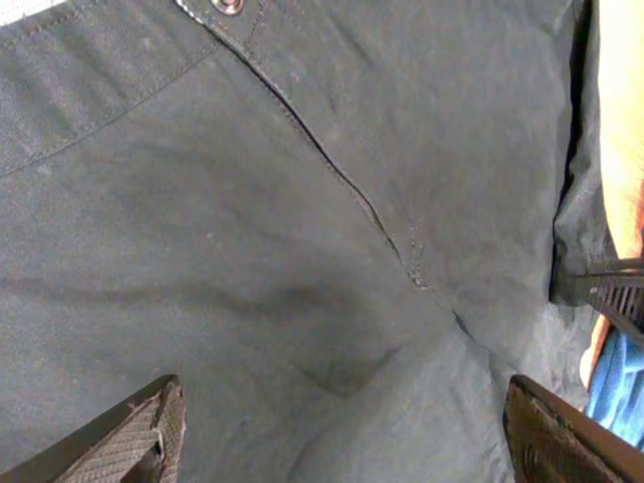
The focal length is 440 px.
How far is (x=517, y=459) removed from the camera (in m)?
0.09

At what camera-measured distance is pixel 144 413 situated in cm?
7.9

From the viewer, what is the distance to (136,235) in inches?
6.98

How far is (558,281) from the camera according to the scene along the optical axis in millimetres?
388

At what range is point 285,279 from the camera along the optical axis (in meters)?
0.22

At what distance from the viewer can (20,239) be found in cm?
15.6

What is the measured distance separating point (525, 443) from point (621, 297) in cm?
30.3

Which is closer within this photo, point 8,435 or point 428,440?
point 8,435

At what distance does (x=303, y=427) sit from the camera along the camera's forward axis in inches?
9.59

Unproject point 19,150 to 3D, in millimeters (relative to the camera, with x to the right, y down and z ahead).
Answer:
(-101, -30, 152)

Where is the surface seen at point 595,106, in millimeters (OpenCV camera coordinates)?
(254, -126, 387)

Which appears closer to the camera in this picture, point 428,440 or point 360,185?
point 360,185

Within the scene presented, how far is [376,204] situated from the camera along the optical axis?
249mm

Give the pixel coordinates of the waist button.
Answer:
(230, 6)

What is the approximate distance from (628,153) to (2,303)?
54.8 centimetres

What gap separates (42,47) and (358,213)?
155 millimetres

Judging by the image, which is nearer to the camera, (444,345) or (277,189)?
(277,189)

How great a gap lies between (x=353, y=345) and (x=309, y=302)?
46 millimetres
